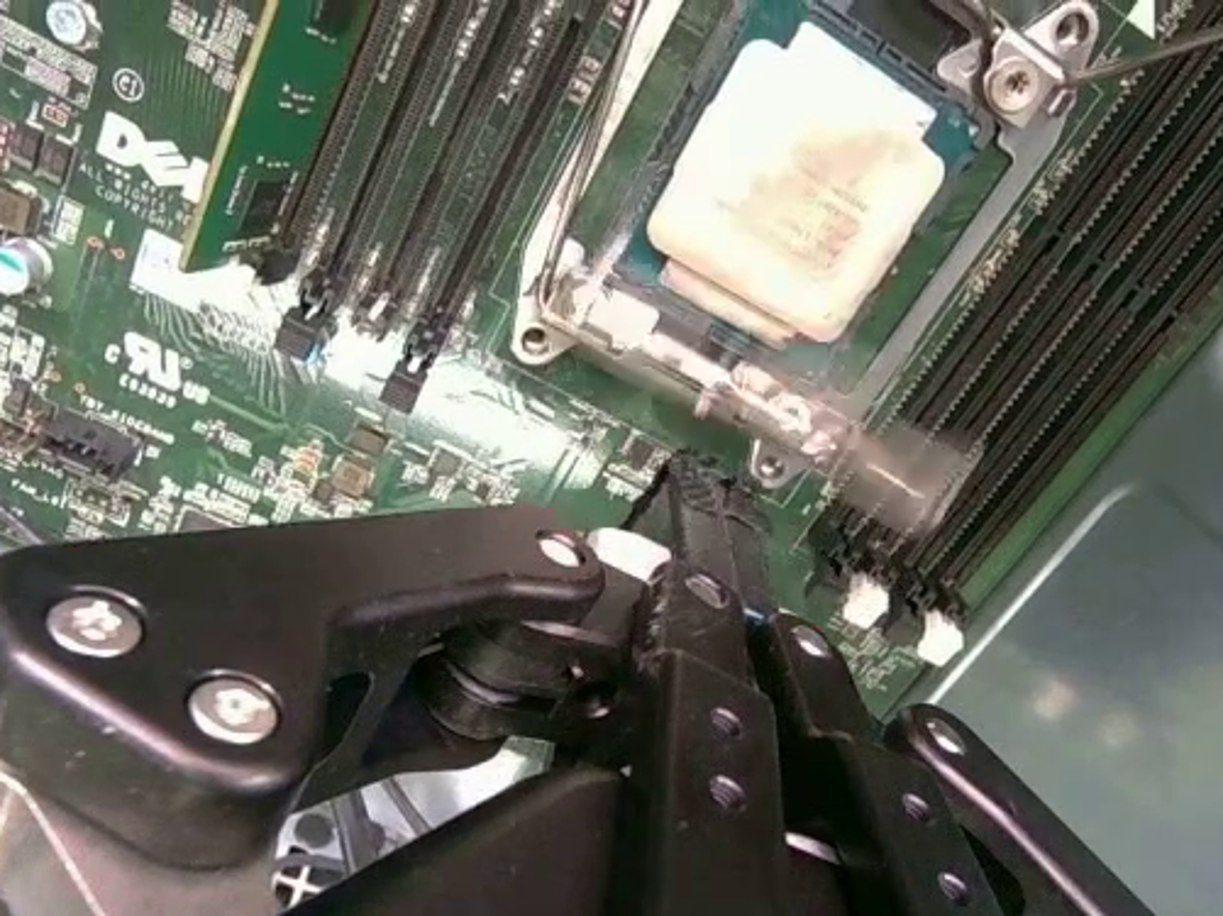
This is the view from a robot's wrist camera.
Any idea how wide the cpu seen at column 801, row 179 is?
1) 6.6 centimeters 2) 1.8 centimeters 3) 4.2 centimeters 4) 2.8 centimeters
3) 4.2 centimeters
